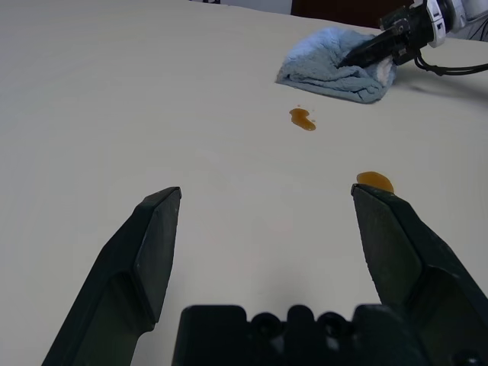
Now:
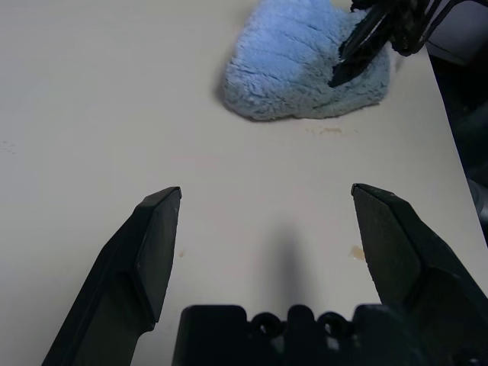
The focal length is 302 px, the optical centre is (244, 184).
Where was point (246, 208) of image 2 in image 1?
[346, 293]
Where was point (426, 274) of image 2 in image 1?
on the gripper
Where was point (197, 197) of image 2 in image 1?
[301, 278]
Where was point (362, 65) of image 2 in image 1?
moved
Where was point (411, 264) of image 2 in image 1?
on the gripper
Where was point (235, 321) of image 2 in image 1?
on the gripper
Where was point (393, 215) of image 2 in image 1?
on the gripper
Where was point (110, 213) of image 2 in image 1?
[229, 285]
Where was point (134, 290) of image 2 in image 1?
on the gripper
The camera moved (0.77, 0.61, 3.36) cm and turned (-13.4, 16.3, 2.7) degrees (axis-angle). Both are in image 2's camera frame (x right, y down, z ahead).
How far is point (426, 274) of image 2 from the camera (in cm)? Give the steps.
Match in image 1: it moves with the camera, so can't triangulate
Depth by eye ≈ 7.5 cm
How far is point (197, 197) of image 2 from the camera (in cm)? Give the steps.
Match in image 1: (301, 278)
Lens distortion: small
Without the rotation = (301, 278) rotated by (13.4, -16.3, -2.7) degrees = (216, 203)
Parallax in x = 216 - 197 = 19 px
Pixels from centre = 216 - 244 = -28 px
Depth = (focal length * move right - pixels from centre * move ahead) / parallax = (302 * 0.77 - (-28) * 3.36) / 19 = (232.54 - (-94.08)) / 19 = 326.62 / 19 = 17.2 cm
